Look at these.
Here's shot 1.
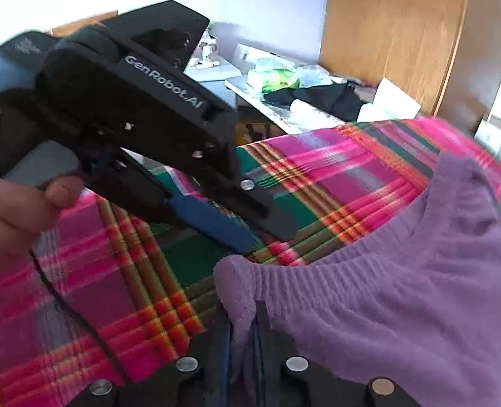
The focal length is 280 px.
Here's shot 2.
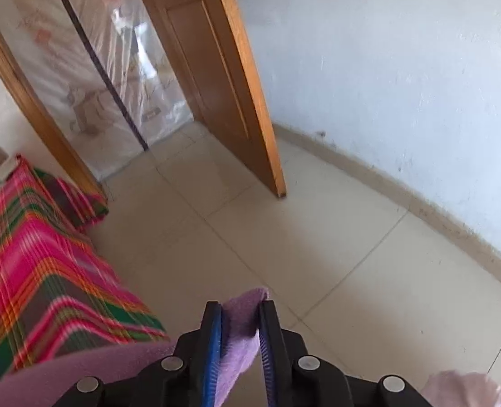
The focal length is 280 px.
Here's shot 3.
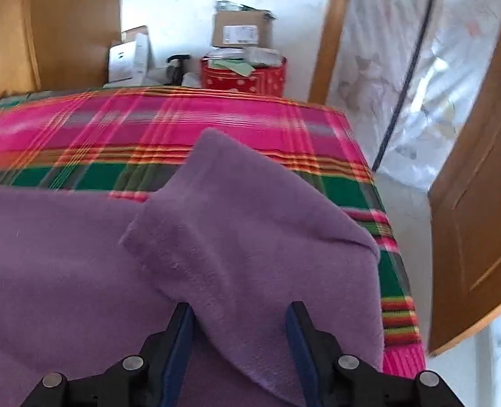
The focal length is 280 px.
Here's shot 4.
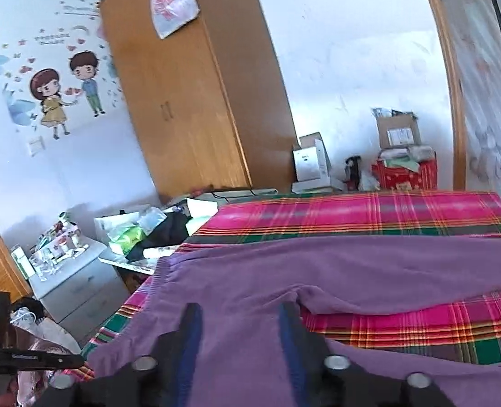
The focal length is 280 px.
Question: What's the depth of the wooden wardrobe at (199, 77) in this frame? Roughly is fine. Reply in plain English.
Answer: The wooden wardrobe at (199, 77) is at a depth of 1220 mm.

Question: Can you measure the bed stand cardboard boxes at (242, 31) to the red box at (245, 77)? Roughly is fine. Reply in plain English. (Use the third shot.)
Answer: The direct distance between the bed stand cardboard boxes at (242, 31) and the red box at (245, 77) works out to 224 mm.

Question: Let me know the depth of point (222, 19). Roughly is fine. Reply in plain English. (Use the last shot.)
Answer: The range from the camera to point (222, 19) is 1156 mm.

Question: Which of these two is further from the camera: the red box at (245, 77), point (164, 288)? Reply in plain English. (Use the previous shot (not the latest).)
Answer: Of the red box at (245, 77) and point (164, 288), the more remote from the camera is the red box at (245, 77).

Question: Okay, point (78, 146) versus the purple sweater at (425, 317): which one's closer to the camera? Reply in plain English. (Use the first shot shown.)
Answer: Measured from the camera, the closer of point (78, 146) and the purple sweater at (425, 317) is point (78, 146).

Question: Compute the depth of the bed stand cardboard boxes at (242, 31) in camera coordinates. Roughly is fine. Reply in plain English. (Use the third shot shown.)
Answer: The bed stand cardboard boxes at (242, 31) lies at roughly 895 mm from the camera.

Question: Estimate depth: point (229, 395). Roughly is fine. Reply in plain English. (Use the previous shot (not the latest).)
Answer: From the lens, point (229, 395) is about 91 mm away.

